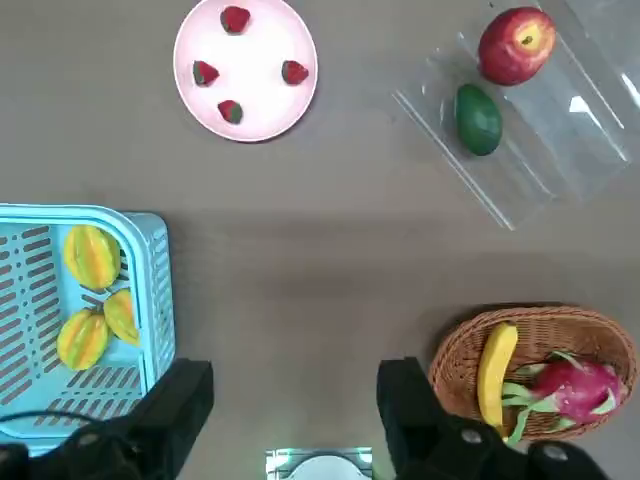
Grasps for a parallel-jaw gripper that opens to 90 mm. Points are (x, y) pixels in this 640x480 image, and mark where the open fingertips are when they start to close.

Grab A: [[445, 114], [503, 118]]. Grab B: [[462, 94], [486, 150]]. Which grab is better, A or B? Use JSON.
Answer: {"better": "A", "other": "slips"}

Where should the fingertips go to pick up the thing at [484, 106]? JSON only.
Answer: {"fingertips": [[447, 128], [502, 112]]}

